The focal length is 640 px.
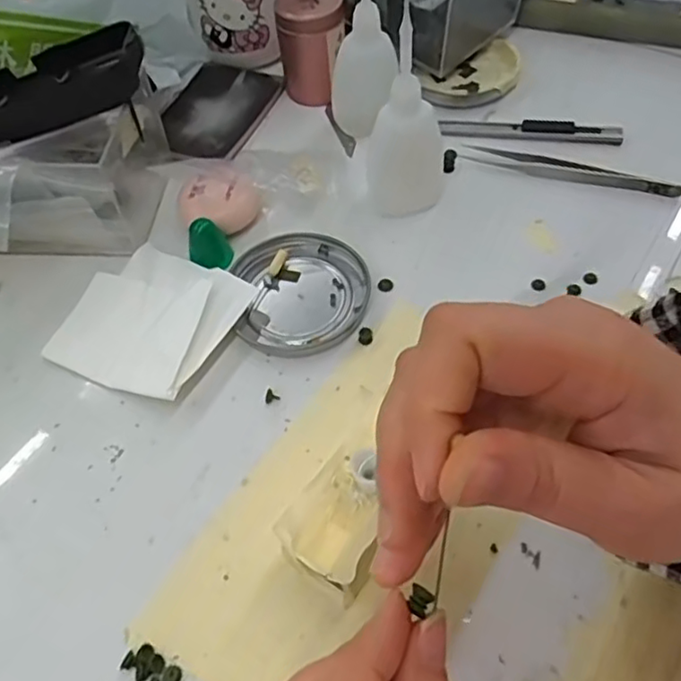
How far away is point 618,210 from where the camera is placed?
1.247ft

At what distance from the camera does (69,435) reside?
0.32m

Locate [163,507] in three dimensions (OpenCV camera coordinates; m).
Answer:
(-0.081, 0.076, 0.294)

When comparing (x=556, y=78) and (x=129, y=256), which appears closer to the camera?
(x=129, y=256)

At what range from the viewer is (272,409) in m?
0.32

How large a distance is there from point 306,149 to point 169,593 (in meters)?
0.28

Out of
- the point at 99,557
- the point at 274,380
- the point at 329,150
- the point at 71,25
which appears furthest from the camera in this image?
the point at 71,25

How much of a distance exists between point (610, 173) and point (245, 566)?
0.979 feet

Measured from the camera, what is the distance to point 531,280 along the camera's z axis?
35.3 centimetres

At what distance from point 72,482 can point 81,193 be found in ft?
0.50

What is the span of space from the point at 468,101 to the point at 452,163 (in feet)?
0.19

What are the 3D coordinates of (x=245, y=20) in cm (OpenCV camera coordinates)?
(-6.6, -22.4, 44.3)

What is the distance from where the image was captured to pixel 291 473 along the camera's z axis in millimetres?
298

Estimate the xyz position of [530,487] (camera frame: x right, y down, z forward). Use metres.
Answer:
(0.045, 0.035, 0.152)

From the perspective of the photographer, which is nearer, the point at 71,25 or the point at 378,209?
the point at 378,209

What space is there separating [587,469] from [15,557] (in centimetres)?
25.0

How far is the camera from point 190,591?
0.893 ft

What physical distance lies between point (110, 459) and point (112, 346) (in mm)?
62

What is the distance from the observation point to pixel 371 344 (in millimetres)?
333

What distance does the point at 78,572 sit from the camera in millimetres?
280

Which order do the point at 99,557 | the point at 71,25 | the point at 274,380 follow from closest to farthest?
the point at 99,557, the point at 274,380, the point at 71,25

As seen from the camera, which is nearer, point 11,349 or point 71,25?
point 11,349

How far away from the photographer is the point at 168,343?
1.065 feet
